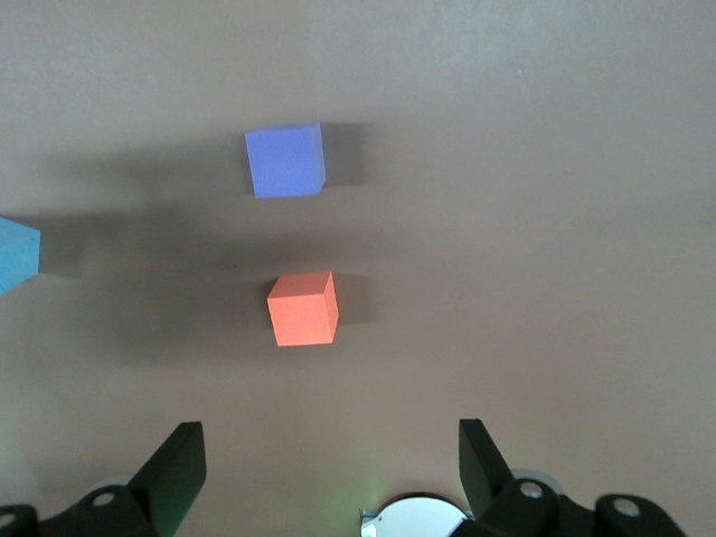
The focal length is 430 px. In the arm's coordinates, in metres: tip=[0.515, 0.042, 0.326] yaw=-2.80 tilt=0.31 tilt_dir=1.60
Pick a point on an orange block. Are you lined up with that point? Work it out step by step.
Orange block: pixel (302, 299)
Going straight down, the gripper lands at: (376, 204)
Gap right in the picture ≈ -0.073 m
Gap up in the picture ≈ -0.086 m
Picture right, in the arm's axes = (cos(yaw), sin(yaw)) = (cos(-2.80), sin(-2.80)) = (-0.942, -0.335)
Picture up, in the arm's axes = (-sin(yaw), cos(yaw)) = (0.335, -0.942)
Move = gap right × picture right + gap up × picture up = -0.073 × (-0.942, -0.335) + (-0.086) × (0.335, -0.942) = (0.040, 0.105) m
Target = tip + move = (0.515, 0.042) + (0.040, 0.105) = (0.555, 0.147) m
Length of the move = √(0.040² + 0.105²) = 0.112 m
Lined up (within 0.02 m)? 0.112 ≥ 0.02, so no
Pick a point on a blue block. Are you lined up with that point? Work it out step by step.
Blue block: pixel (286, 162)
Going straight down, the gripper lands at: (376, 204)
Gap right in the picture ≈ -0.077 m
Gap up in the picture ≈ 0.055 m
Picture right, in the arm's axes = (cos(yaw), sin(yaw)) = (cos(-2.80), sin(-2.80)) = (-0.942, -0.335)
Picture up, in the arm's axes = (-sin(yaw), cos(yaw)) = (0.335, -0.942)
Move = gap right × picture right + gap up × picture up = -0.077 × (-0.942, -0.335) + 0.055 × (0.335, -0.942) = (0.091, -0.026) m
Target = tip + move = (0.515, 0.042) + (0.091, -0.026) = (0.606, 0.016) m
Length of the move = √(0.091² + (-0.026)²) = 0.095 m
Lined up (within 0.02 m)? 0.095 ≥ 0.02, so no
